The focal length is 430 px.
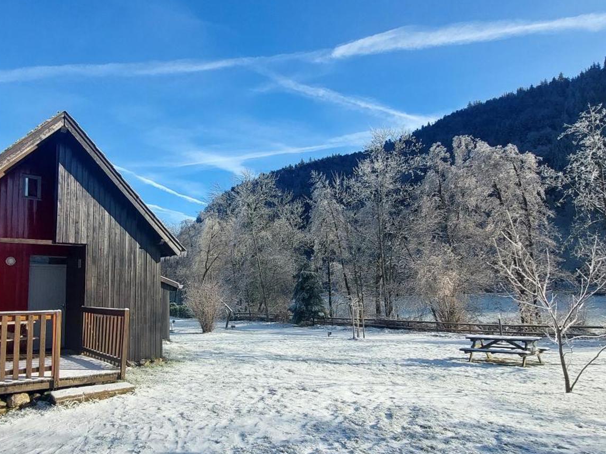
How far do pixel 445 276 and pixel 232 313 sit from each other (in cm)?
1513

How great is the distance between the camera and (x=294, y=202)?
143 ft

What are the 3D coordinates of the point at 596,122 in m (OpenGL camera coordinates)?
(14.29, 5.11, -25.19)

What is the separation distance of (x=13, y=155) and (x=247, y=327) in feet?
64.7

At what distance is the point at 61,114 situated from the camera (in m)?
8.78

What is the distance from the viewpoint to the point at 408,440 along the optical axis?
5.59 m

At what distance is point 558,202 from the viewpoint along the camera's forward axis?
26.7 metres

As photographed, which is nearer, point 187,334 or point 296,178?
point 187,334

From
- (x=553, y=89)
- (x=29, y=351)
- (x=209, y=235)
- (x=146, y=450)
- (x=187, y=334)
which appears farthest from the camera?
(x=553, y=89)

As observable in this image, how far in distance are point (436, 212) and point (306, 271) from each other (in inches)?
337

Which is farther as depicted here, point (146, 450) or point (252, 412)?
point (252, 412)

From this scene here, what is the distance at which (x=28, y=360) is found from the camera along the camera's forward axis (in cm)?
619

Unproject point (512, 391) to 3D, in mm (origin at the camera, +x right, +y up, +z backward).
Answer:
(3825, -3122, -8874)

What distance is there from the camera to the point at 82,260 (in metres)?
9.24

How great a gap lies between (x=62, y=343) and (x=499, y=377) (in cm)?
994

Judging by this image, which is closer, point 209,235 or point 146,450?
point 146,450

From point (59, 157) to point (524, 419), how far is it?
9746 millimetres

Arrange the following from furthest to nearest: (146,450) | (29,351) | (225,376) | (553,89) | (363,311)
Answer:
(553,89)
(363,311)
(225,376)
(29,351)
(146,450)

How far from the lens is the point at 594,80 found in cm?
5525

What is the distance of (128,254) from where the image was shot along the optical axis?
387 inches

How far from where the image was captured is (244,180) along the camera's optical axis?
1482 inches

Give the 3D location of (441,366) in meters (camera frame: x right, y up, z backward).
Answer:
(3.38, -3.58, -11.64)

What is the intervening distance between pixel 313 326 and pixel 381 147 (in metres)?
12.7
